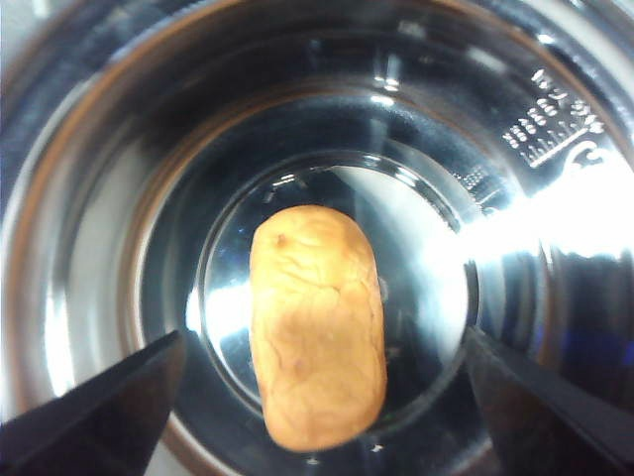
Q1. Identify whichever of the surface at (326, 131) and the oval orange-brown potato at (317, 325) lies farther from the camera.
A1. surface at (326, 131)

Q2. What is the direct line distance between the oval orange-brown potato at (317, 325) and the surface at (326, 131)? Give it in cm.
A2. 9.1

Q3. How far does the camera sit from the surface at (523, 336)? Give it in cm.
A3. 17.9

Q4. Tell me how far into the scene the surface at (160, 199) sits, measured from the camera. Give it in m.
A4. 0.196

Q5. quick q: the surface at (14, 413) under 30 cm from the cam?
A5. Yes

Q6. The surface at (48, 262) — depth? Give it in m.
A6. 0.155

